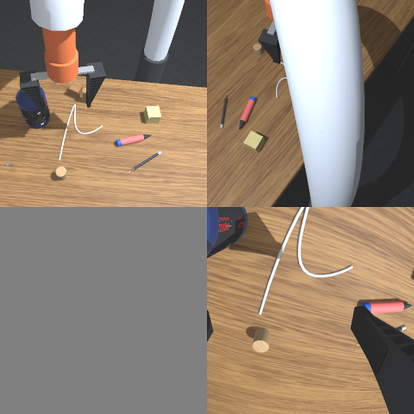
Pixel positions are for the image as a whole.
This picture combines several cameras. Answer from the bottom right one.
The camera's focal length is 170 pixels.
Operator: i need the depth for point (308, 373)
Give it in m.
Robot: Approx. 0.317 meters.
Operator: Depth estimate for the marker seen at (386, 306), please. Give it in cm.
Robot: Approx. 23.7 centimeters.
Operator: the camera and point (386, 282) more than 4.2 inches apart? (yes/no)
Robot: Yes.
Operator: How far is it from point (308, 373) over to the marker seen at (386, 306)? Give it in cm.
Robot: Approx. 19.0 centimeters.
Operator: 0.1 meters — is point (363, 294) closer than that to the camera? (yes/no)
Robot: No.
